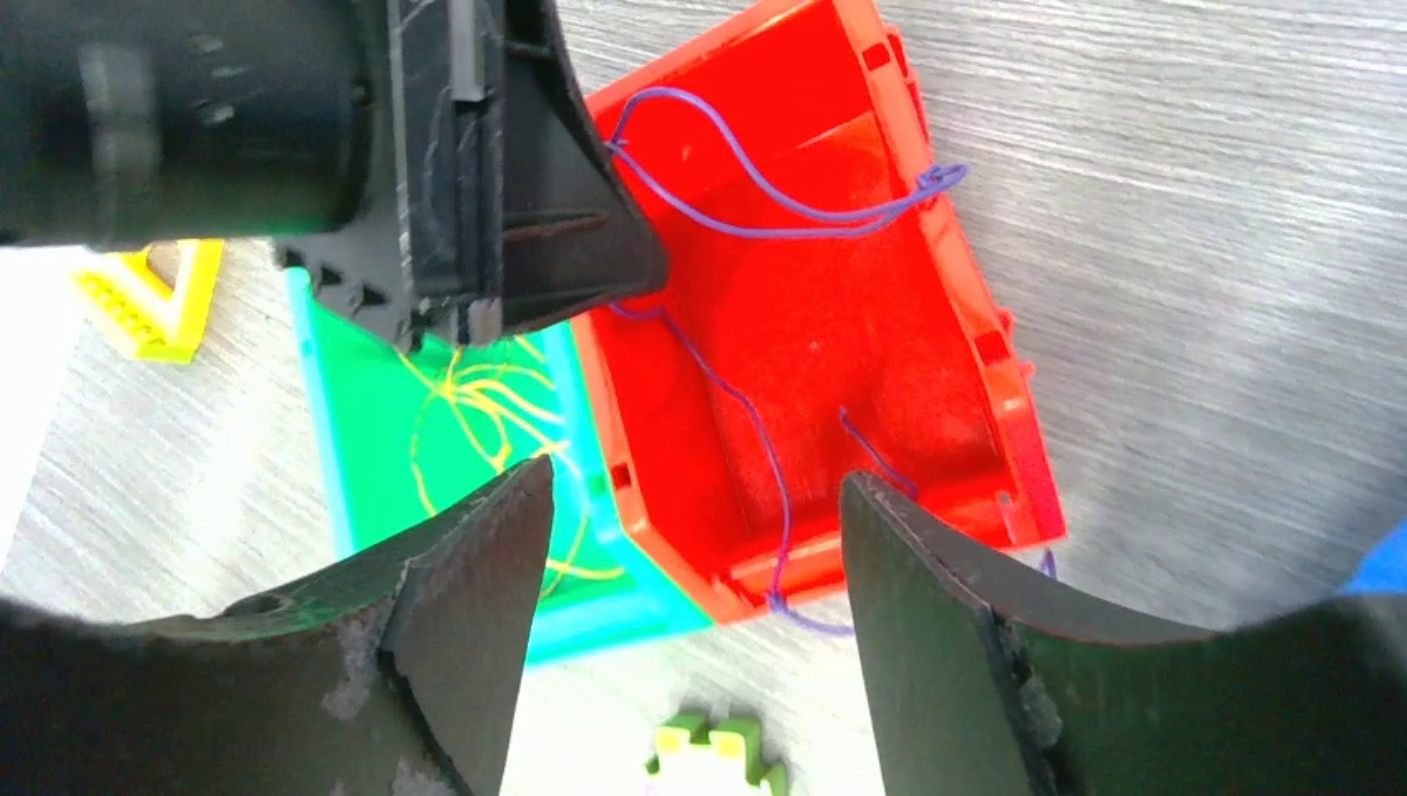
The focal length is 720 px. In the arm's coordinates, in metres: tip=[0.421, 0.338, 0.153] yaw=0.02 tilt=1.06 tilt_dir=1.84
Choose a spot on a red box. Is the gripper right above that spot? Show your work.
Red box: pixel (856, 324)
Spot straight below the gripper: (841, 485)
Offset right in the picture: about 0.008 m
Offset up in the picture: about 0.062 m
Picture right, in the arm's axes = (cos(yaw), sin(yaw)) = (cos(0.02), sin(0.02)) = (1.000, 0.020)
Picture up, in the arm's axes = (-sin(yaw), cos(yaw)) = (-0.020, 1.000)
Move = offset right * picture right + offset up * picture up = 0.008 * (1.000, 0.020) + 0.062 * (-0.020, 1.000) = (0.007, 0.062) m
Target = tip + move = (0.421, 0.338) + (0.007, 0.062) = (0.428, 0.400) m
Distance to move = sqrt(0.007^2 + 0.062^2) = 0.062 m
Lined up (within 0.02 m)? 0.062 >= 0.02, so no
